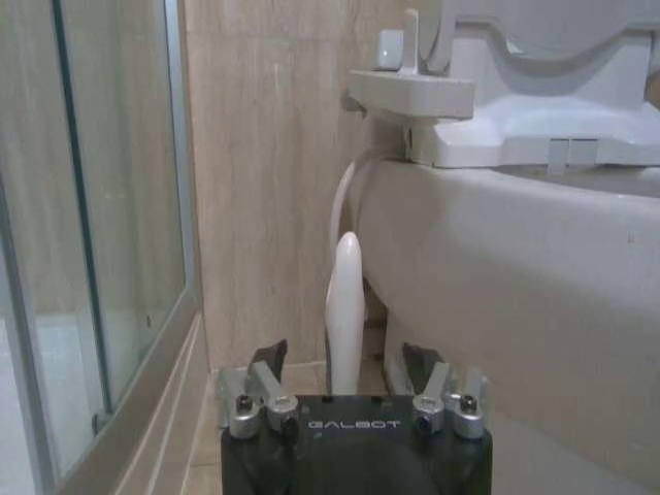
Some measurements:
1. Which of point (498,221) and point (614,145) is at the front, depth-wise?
point (498,221)
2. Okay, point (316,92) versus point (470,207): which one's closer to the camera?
point (470,207)
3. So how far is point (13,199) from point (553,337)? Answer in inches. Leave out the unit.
18.3
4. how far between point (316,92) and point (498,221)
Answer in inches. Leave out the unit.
18.8
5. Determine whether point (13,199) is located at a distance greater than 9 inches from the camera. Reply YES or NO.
YES
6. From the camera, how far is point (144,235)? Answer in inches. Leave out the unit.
22.7
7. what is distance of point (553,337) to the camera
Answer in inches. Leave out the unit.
11.2
